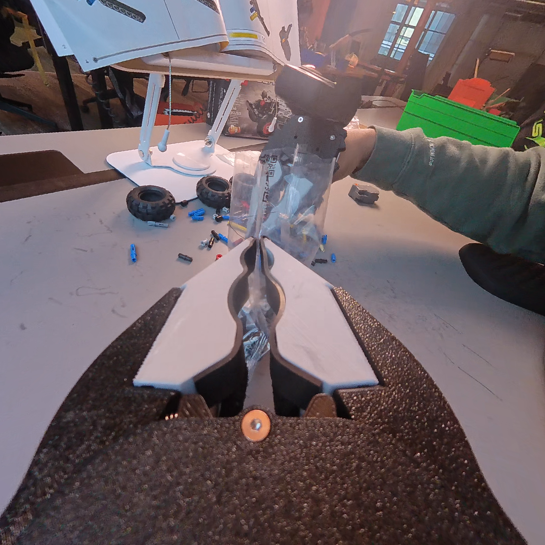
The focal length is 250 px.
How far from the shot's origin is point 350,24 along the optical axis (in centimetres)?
358.4

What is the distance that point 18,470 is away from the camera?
0.443ft

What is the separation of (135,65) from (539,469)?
1.664 feet

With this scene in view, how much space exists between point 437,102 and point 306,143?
0.66 meters

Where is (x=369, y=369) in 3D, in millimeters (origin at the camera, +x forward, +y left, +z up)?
(70, -26, -26)

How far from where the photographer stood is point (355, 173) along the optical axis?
35.0cm

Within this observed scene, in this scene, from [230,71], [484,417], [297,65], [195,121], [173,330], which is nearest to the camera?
[173,330]

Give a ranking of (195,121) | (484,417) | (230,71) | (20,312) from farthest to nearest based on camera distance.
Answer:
(195,121) → (230,71) → (484,417) → (20,312)

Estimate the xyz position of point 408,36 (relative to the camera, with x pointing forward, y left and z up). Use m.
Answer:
(4.202, -2.255, 3.957)

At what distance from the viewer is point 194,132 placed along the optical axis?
551mm

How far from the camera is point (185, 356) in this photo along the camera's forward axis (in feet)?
0.23

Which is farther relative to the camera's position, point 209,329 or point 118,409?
point 209,329

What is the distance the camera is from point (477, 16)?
4265 millimetres

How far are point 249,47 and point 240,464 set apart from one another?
0.41 meters

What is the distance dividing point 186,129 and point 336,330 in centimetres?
62.3

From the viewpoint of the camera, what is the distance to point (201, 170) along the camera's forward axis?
0.41 metres

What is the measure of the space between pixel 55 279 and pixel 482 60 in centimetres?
551.6

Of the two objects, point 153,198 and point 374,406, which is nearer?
point 374,406

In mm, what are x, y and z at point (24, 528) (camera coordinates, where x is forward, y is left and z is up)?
(41, 41, -42)

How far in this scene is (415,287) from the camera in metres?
0.35

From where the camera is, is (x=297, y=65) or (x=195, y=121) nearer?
(x=297, y=65)

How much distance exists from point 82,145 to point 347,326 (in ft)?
1.68

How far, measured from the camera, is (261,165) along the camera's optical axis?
0.14 m
